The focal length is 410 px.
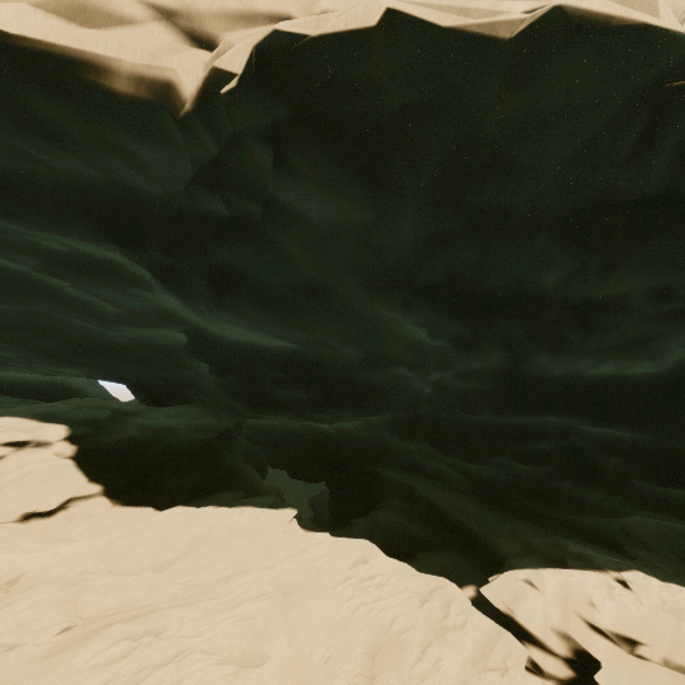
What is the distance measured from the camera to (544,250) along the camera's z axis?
21.0ft

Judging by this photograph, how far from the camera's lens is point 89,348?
12860 mm

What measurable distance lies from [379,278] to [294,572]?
15.8 feet

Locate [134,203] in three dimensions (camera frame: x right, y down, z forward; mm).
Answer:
(-3658, -2416, 7575)

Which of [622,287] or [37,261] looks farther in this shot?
[37,261]

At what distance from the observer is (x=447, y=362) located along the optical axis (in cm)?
907

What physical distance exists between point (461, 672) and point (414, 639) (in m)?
0.47

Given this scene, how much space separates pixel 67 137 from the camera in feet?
21.7

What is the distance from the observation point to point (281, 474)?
52.1m

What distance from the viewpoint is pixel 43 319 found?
37.3 ft

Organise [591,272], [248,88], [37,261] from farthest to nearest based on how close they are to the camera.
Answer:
[37,261] → [591,272] → [248,88]

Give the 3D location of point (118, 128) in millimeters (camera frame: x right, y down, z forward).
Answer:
(-3283, -3128, 6420)

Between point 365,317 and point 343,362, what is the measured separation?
2331 mm

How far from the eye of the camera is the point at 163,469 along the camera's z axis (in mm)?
8993

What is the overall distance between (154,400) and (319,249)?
11374 mm

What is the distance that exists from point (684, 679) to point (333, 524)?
1252cm

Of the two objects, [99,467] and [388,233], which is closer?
[388,233]

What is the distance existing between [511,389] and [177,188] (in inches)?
292

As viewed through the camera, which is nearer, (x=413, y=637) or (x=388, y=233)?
(x=413, y=637)

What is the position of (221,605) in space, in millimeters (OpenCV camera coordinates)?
(-1186, 2612, 3934)

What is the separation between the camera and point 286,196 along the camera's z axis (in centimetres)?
638

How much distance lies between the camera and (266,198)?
6.46m

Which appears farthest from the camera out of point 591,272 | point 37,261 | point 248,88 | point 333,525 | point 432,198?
point 333,525
